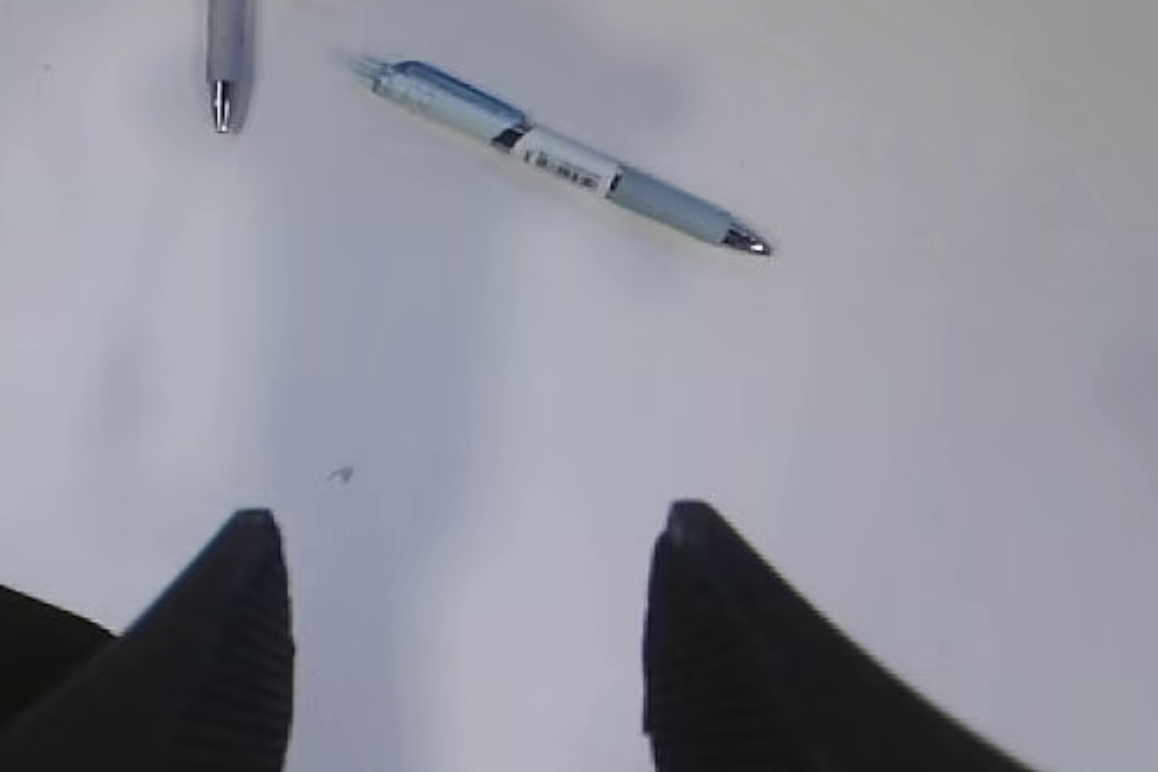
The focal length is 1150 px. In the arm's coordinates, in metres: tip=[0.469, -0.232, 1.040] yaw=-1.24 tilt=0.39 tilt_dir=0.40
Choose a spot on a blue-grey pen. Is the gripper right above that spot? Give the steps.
Blue-grey pen: pixel (415, 85)
Going straight down, the gripper lands at: (466, 348)
Offset right in the image ~ -0.015 m
Offset up in the image ~ 0.085 m
Image right, in the arm's axes = (cos(yaw), sin(yaw)) = (cos(-1.24), sin(-1.24)) = (0.325, -0.946)
Image up, in the arm's axes = (-sin(yaw), cos(yaw)) = (0.946, 0.325)
Move = offset right * image right + offset up * image up = -0.015 * (0.325, -0.946) + 0.085 * (0.946, 0.325) = (0.076, 0.042) m
New position = tip + move = (0.469, -0.232) + (0.076, 0.042) = (0.545, -0.190) m
Distance to move = sqrt(0.076**2 + 0.042**2) = 0.087 m
Lined up (within 0.02 m)? 0.087 >= 0.02, so no
